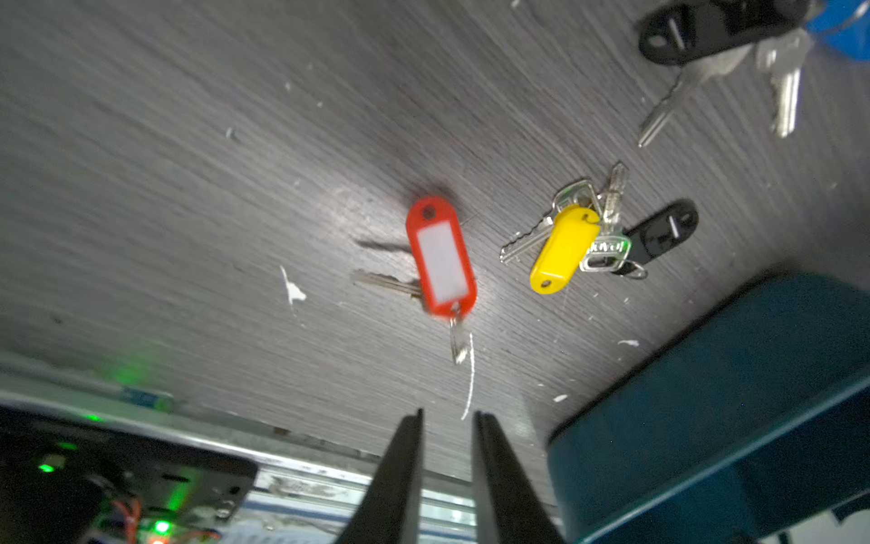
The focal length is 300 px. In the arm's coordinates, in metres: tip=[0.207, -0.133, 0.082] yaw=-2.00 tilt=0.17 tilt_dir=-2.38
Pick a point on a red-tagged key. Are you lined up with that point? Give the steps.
Red-tagged key: at (448, 286)
Going straight down, the gripper lands at: (419, 293)
Error right in the picture ~ 0.010 m
Error up in the picture ~ 0.022 m
Picture right, in the arm's axes = (cos(yaw), sin(yaw)) = (cos(-2.00), sin(-2.00)) = (-0.416, -0.909)
Picture up, in the arm's axes = (-sin(yaw), cos(yaw)) = (0.909, -0.416)
Move = error right * picture right + error up * picture up = 0.010 * (-0.416, -0.909) + 0.022 * (0.909, -0.416) = (0.016, -0.018) m
Target = tip + move = (0.207, -0.133) + (0.016, -0.018) = (0.223, -0.151) m
Distance to move = sqrt(0.016**2 + (-0.018)**2) = 0.024 m
Lined up (within 0.02 m)? 0.024 >= 0.02, so no
